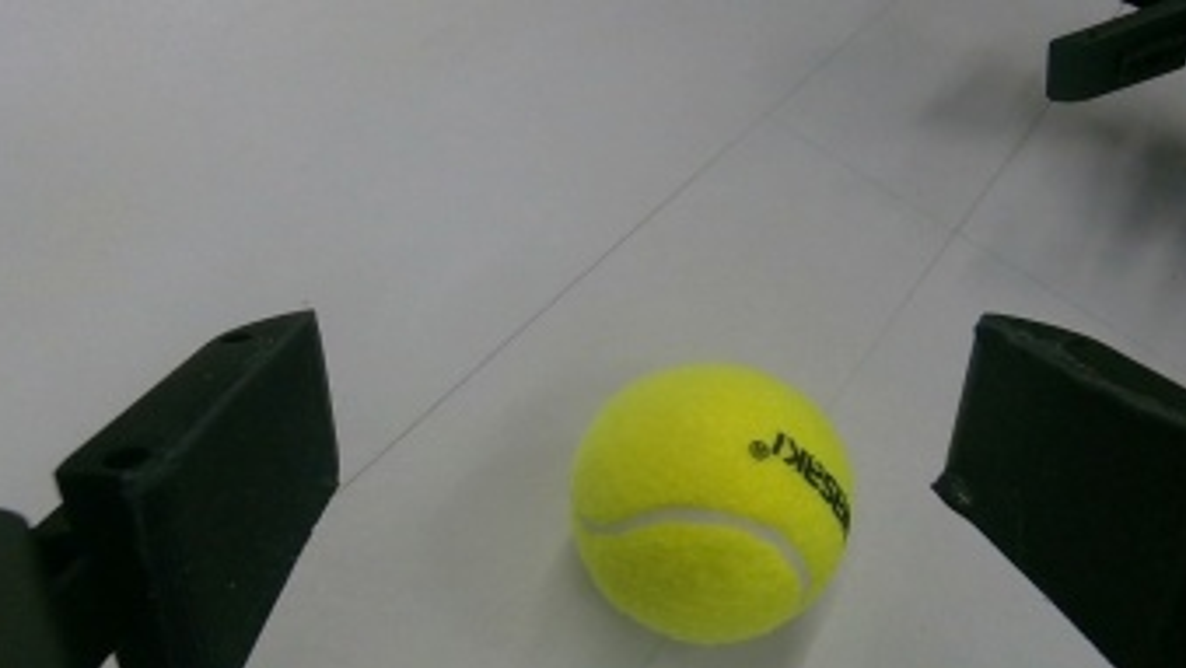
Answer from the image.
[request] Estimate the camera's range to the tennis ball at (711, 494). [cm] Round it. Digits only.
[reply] 15
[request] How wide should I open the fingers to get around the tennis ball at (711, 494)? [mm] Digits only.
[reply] 61
